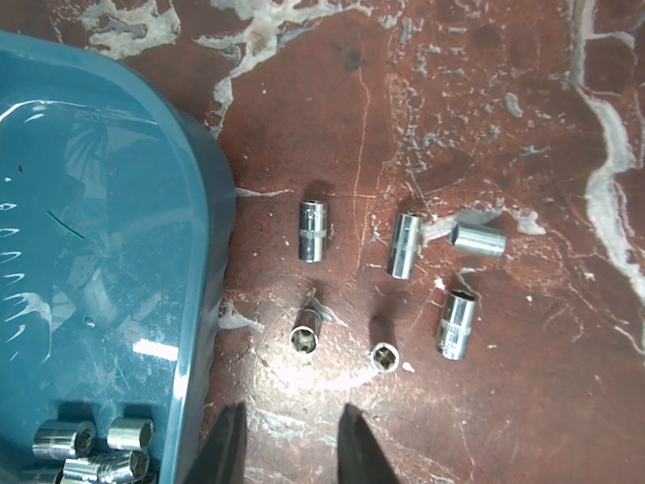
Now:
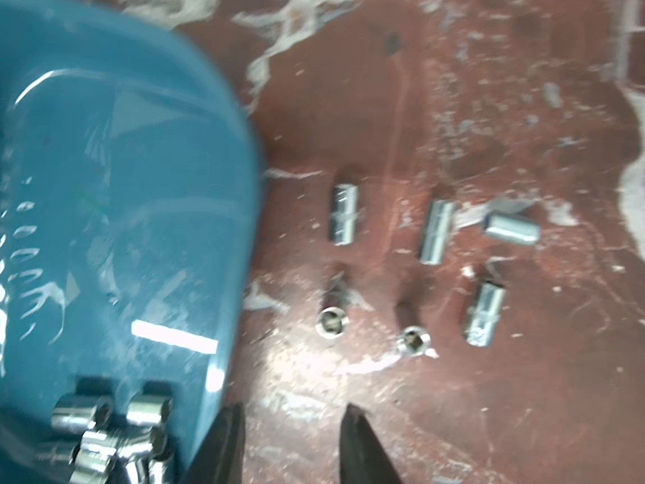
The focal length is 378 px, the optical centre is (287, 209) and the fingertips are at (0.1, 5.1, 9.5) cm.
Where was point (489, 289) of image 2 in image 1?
[461, 301]
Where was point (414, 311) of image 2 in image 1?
[388, 325]
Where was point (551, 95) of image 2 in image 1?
[512, 105]
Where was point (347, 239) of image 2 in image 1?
[316, 257]
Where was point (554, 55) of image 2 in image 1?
[513, 65]
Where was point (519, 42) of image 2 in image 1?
[477, 54]
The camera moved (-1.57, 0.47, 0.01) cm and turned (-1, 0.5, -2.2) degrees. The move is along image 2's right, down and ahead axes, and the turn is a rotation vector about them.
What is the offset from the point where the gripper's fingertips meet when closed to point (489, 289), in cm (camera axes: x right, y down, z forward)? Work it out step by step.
Same point in image 1: (461, 301)
Lens distortion: small
With the camera's turn undone = (461, 301) rotated by (1, -0.5, 2.2) degrees = (453, 300)
Shift in x = 453 - 489 = -36 px
Pixels from centre = 453 - 287 = 166 px
Depth = (focal length * move right - pixels from centre * move ahead) / shift = (378 * (-1.57) - 166 * 0.01) / (-36) = (-593.46 - 1.66) / (-36) = -595.12 / (-36) = 16.5 cm
Right of the camera ~ 8.8 cm
Down from the camera ~ 3.3 cm
Offset = (right, down, depth) - fingertips = (8.8, 3.3, 16.5) - (0.1, 5.1, 9.5) = (8.7, -1.8, 7.0) cm
Between the fingers? no
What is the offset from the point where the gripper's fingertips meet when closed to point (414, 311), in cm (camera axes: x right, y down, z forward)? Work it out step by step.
Same point in image 1: (388, 325)
Lens distortion: small
With the camera's turn undone = (388, 325) rotated by (1, -0.5, 2.2) degrees = (380, 321)
Shift in x = 380 - 414 = -34 px
Pixels from centre = 380 - 287 = 93 px
Depth = (focal length * move right - pixels from centre * move ahead) / shift = (378 * (-1.57) - 93 * 0.01) / (-34) = (-593.46 - 0.93) / (-34) = -594.39 / (-34) = 17.5 cm
Right of the camera ~ 5.9 cm
Down from the camera ~ 4.4 cm
Offset = (right, down, depth) - fingertips = (5.9, 4.4, 17.5) - (0.1, 5.1, 9.5) = (5.8, -0.7, 8.0) cm
Between the fingers? no
